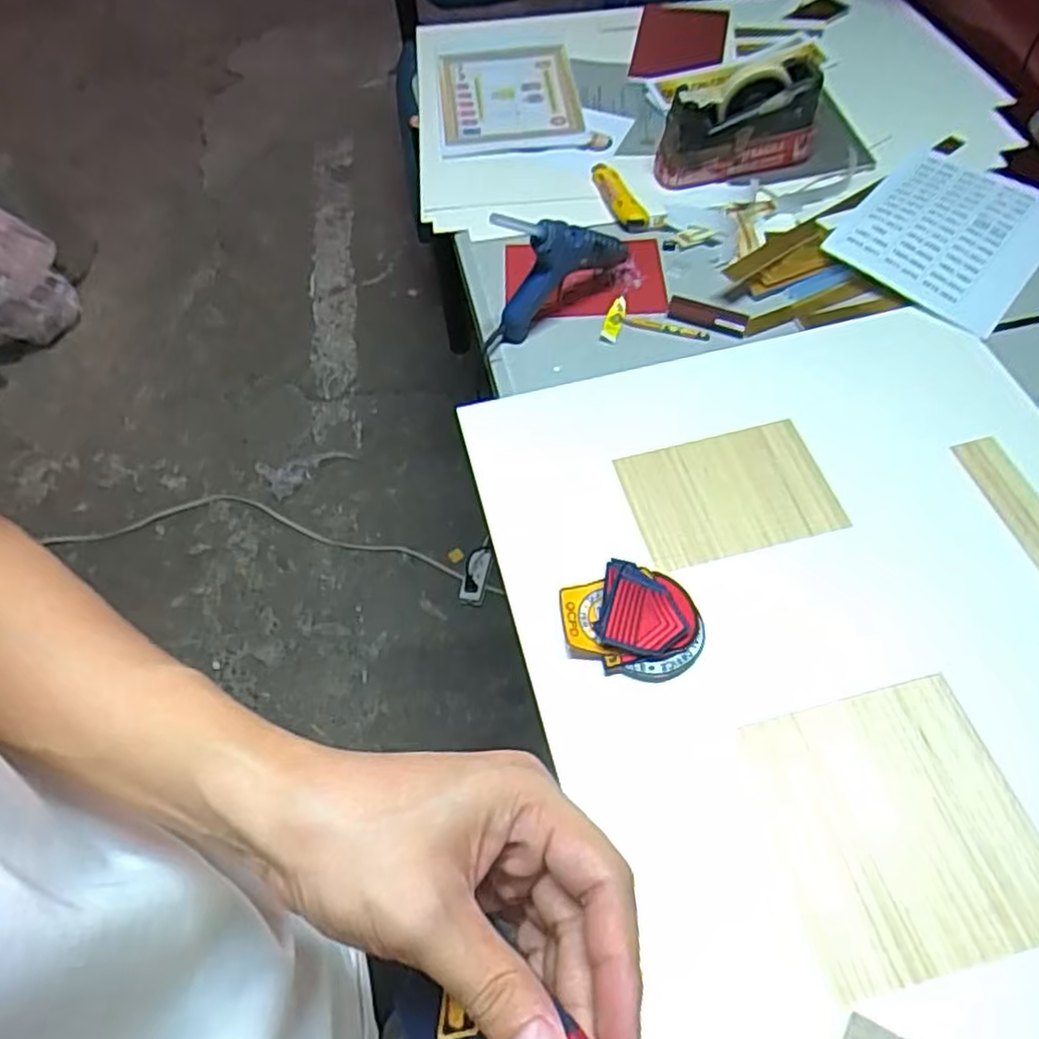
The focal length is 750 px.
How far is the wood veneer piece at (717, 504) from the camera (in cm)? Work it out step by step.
Endpoints: (633, 518), (822, 472)
Actual size: about 19.3 cm
Size in the image = sqrt((822 - 633)^2 + (518 - 472)^2) = 195 px
Depth = focal length * actual size / size in the image = 750 * 19.3 / 195 = 74.2 cm
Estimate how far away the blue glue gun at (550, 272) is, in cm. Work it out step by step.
Endpoints: (488, 346), (626, 245)
Actual size: about 19.4 cm
Size in the image = sqrt((626 - 488)^2 + (346 - 245)^2) = 171 px
Depth = focal length * actual size / size in the image = 750 * 19.4 / 171 = 85.1 cm
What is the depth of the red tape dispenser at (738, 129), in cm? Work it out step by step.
Endpoints: (658, 143), (818, 105)
Actual size: about 21.8 cm
Size in the image = sqrt((818 - 658)^2 + (143 - 105)^2) = 164 px
Depth = focal length * actual size / size in the image = 750 * 21.8 / 164 = 99.7 cm
